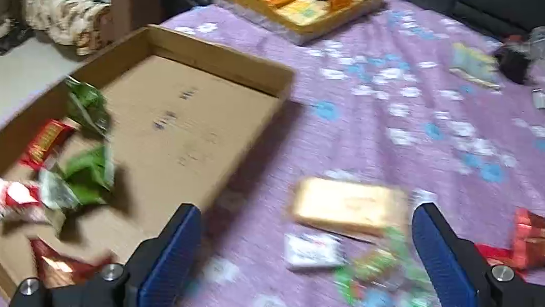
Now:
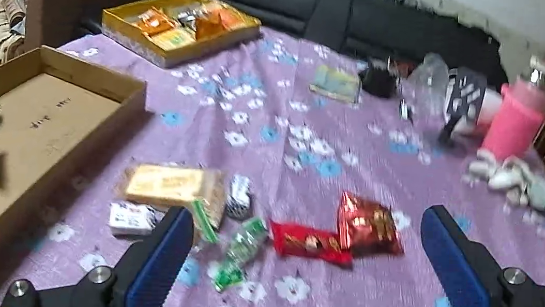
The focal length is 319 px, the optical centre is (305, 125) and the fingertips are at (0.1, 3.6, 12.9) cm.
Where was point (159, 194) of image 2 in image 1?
[341, 219]
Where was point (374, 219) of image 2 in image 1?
[541, 235]
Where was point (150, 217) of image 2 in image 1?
[339, 250]
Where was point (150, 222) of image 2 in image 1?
[339, 257]
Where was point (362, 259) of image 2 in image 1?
[528, 276]
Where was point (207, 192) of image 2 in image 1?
[396, 215]
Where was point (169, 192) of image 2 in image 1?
[354, 216]
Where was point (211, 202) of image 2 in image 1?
[402, 226]
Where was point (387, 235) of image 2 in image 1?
out of view
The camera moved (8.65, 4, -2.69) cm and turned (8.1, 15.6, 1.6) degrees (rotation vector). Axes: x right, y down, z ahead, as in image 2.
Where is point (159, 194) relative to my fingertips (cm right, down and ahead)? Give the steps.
Match in image 1: (341, 219)
Lens distortion: too large to triangulate
Depth by eye: about 22.7 cm
Right of the camera: about -11.5 cm
Down from the camera: about 5.5 cm
From the fingertips = (right, down, depth) - fingertips = (-11.5, 5.5, 22.7) - (0.1, 3.6, 12.9) = (-11.6, 1.9, 9.8) cm
Would the fingertips close on that exact spot? no
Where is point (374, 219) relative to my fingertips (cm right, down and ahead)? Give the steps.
Match in image 1: (541, 235)
Lens distortion: too large to triangulate
Depth by eye: about 25.6 cm
Right of the camera: about 5.8 cm
Down from the camera: about 8.0 cm
From the fingertips = (right, down, depth) - fingertips = (5.8, 8.0, 25.6) - (0.1, 3.6, 12.9) = (5.7, 4.4, 12.7) cm
Would the fingertips close on that exact spot? no
